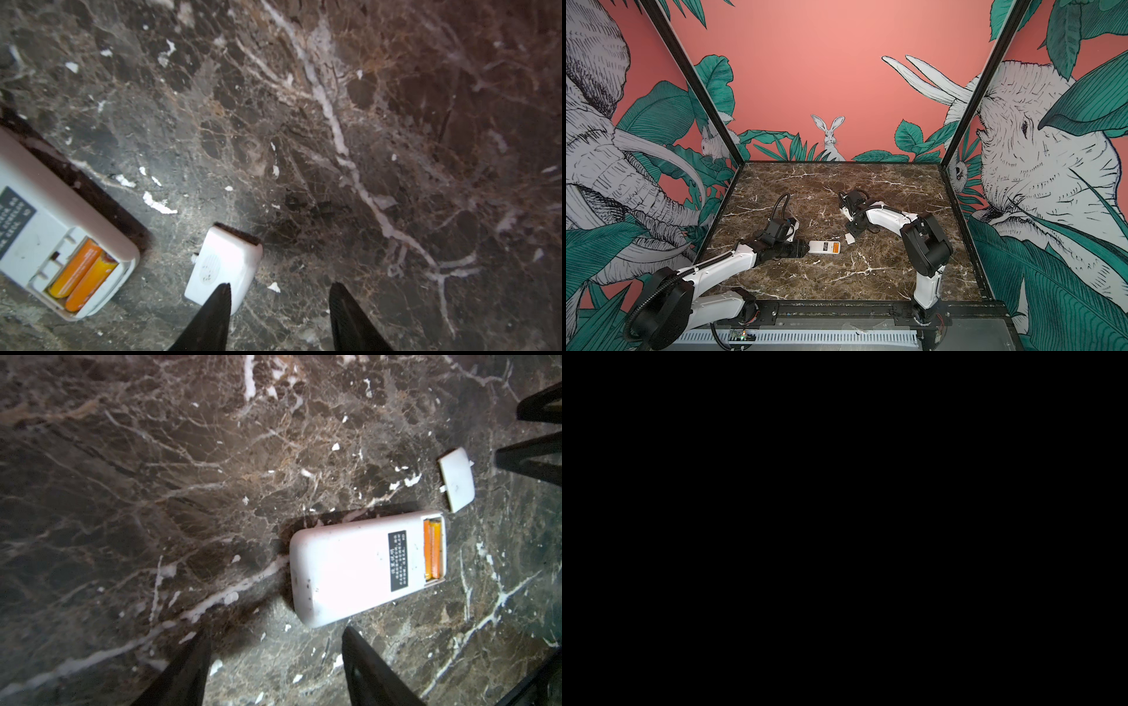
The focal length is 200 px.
**In the wrist view, how should the gripper be shifted to sit in line with the remote control @ (45, 218)? I need it in millimetres.**
118 left, then 27 up

**How far ahead of the fingertips, along the gripper's axis, is the remote control @ (45, 218)? I need it in millimetres. Just the number.**
22

**Which way should I jog the tool to line it up with the white cover @ (224, 264), left or right?**
left

